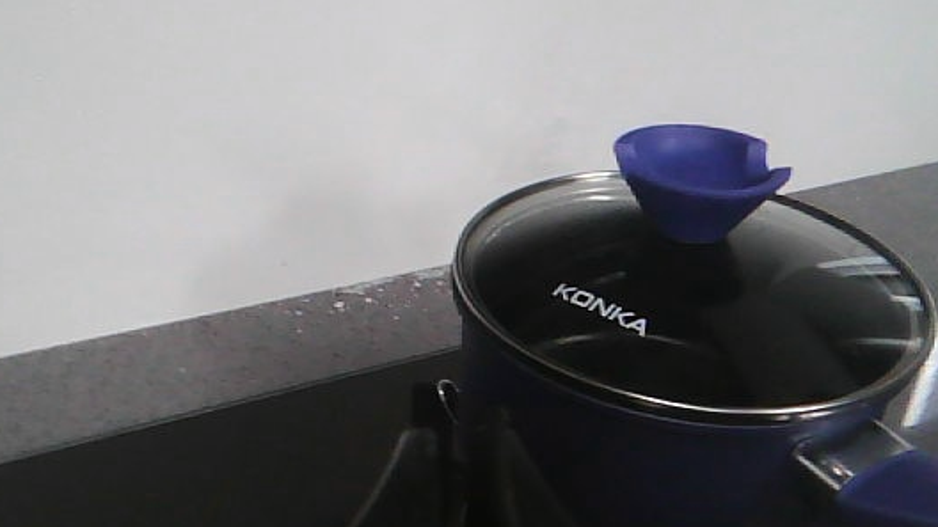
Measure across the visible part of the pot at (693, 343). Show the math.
Physical span ≈ 15.8 cm
Edge pixels: (465, 380), (932, 338)
Span in pixels = sqrt((932 - 465)^2 + (380 - 338)^2) = 469 px
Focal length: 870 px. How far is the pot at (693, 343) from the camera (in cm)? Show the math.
Depth = focal length * physical span / span in pixels = 870 * 15.8 / 469 = 29.3 cm
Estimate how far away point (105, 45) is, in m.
0.459
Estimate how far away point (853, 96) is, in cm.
71.8
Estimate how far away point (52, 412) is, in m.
0.469
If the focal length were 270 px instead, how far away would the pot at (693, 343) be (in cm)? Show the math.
Depth = focal length * physical span / span in pixels = 270 * 15.8 / 469 = 9.1 cm
